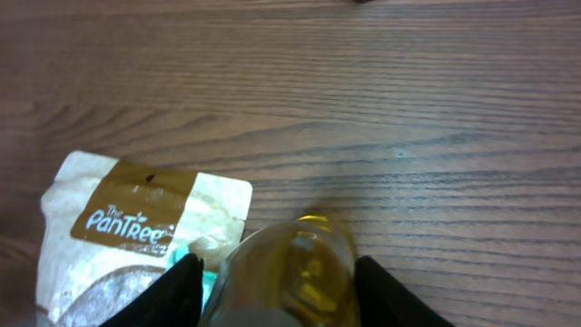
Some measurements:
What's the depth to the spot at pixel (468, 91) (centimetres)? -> 19 cm
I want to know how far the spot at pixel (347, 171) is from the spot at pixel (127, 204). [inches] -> 6 in
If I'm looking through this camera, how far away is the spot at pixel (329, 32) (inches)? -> 9 in
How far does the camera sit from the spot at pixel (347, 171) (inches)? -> 8 in
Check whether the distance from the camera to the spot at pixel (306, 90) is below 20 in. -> Yes
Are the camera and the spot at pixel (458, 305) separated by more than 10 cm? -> Yes
